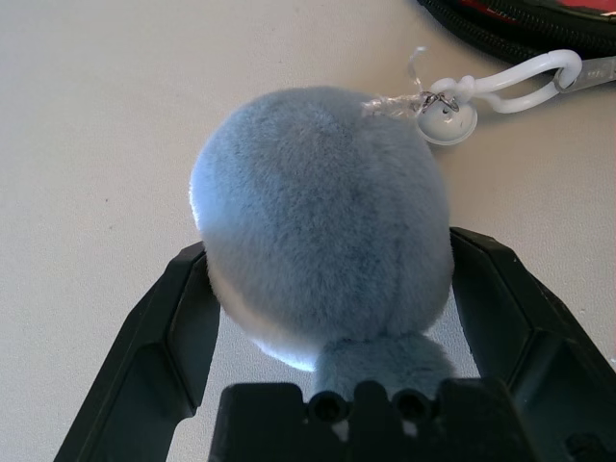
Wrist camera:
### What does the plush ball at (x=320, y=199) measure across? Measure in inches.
Probably around 2.6 in.

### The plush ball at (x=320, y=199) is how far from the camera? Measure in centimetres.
9.3 cm, roughly.

